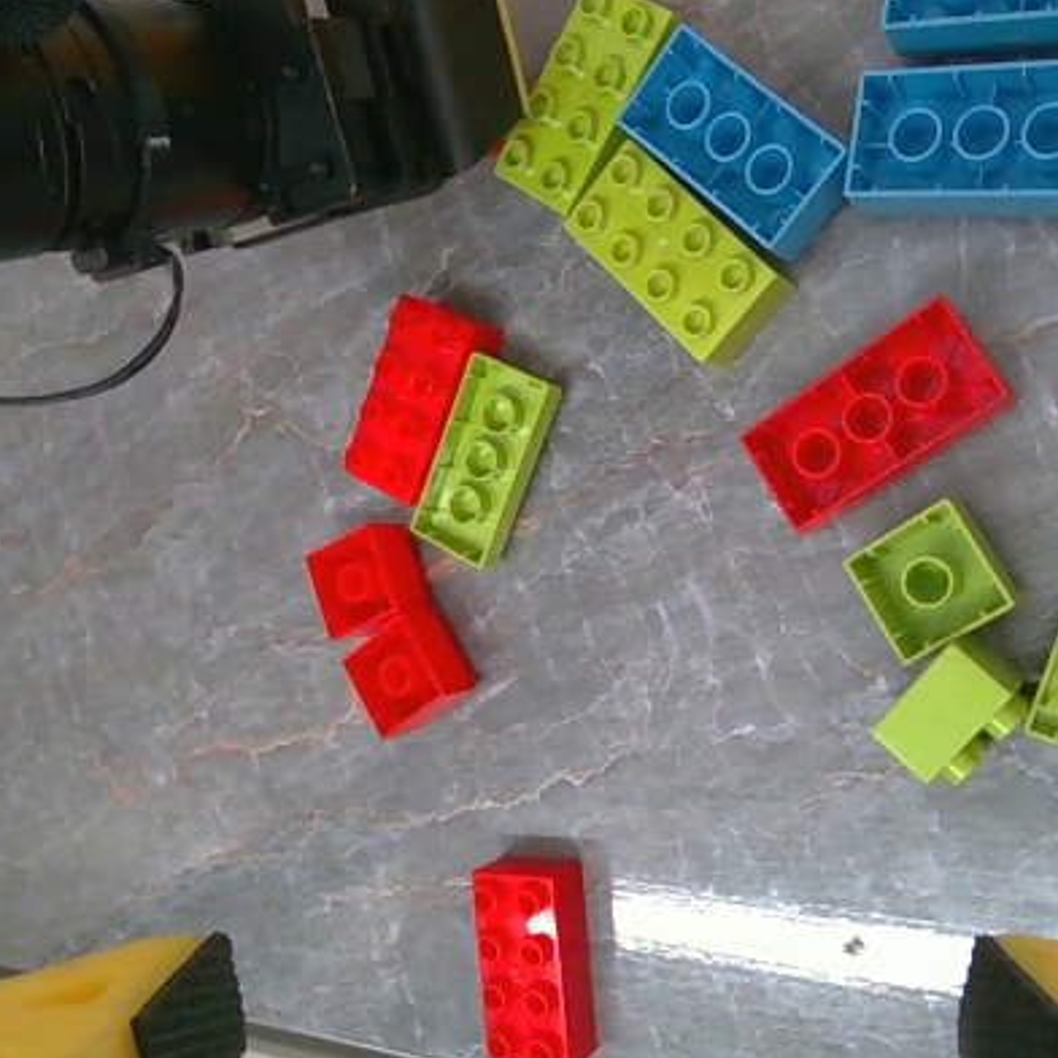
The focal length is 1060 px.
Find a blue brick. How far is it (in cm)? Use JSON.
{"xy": [719, 128], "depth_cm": 29.1}
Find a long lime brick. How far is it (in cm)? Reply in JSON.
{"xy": [641, 222], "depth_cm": 30.5}
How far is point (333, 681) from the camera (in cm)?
39.4
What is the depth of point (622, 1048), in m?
0.343
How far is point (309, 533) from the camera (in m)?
0.396
